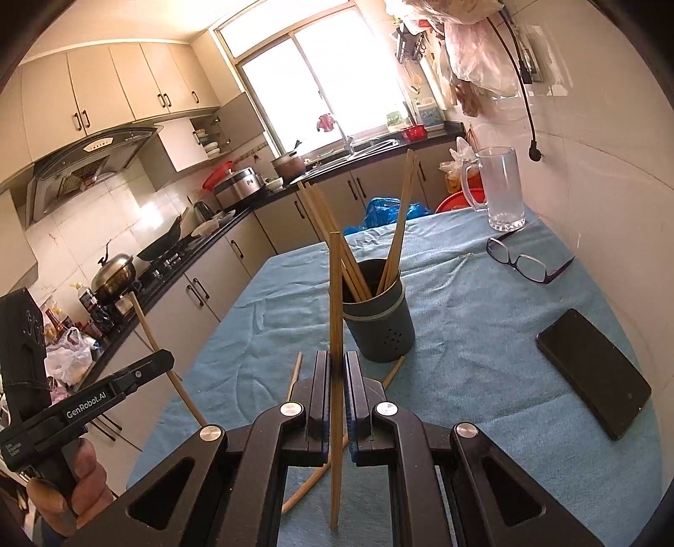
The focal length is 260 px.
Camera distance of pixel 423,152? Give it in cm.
120.9
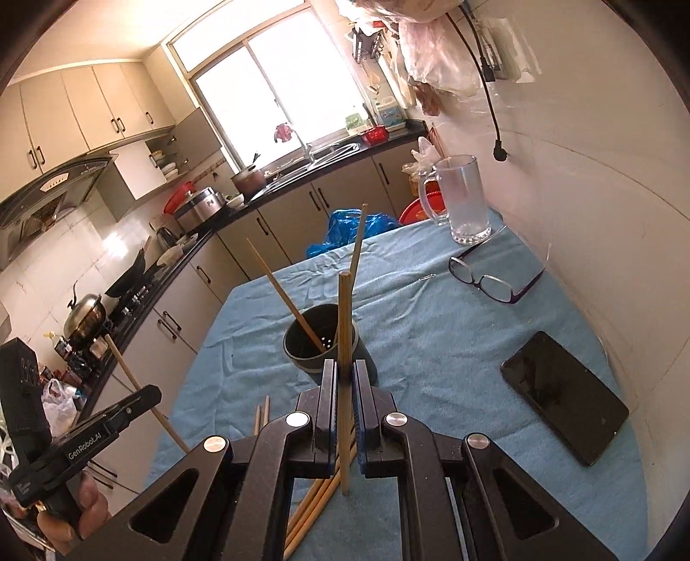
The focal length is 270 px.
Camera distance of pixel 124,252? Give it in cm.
134.0
